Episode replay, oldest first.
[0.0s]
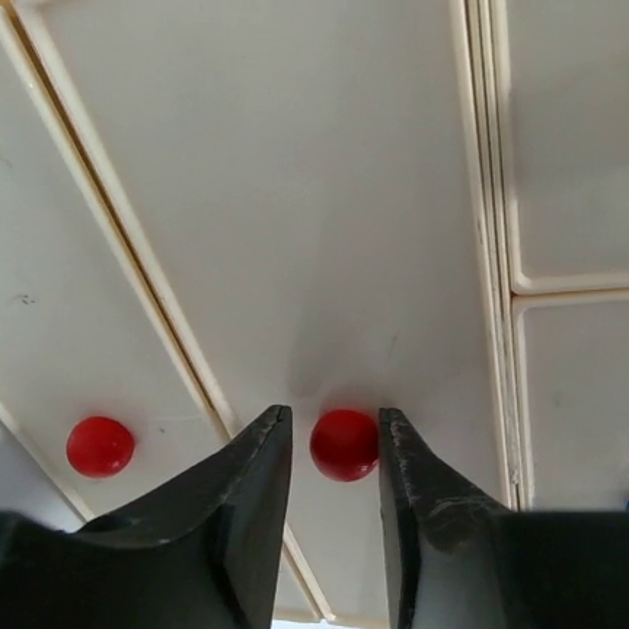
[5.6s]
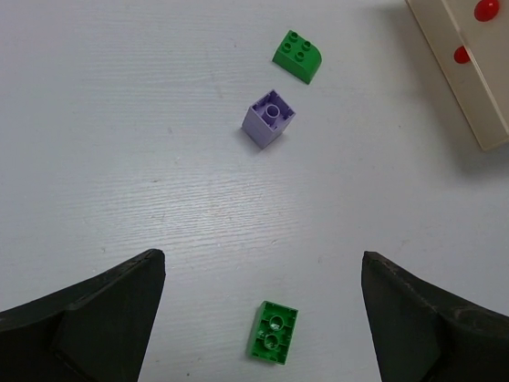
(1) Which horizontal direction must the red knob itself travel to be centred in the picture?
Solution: Left.
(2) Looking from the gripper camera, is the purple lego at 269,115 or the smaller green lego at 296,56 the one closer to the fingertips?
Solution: The purple lego.
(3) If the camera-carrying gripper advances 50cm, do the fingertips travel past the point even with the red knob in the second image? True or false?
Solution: True.
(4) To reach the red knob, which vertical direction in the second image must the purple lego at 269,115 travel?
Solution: Up.
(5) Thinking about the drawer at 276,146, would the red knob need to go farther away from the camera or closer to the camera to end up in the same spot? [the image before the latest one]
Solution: Closer.
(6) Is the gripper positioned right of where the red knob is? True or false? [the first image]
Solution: True.
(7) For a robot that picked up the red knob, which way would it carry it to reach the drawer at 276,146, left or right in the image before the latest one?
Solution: Right.
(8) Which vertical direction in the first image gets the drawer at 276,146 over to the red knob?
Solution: Down.
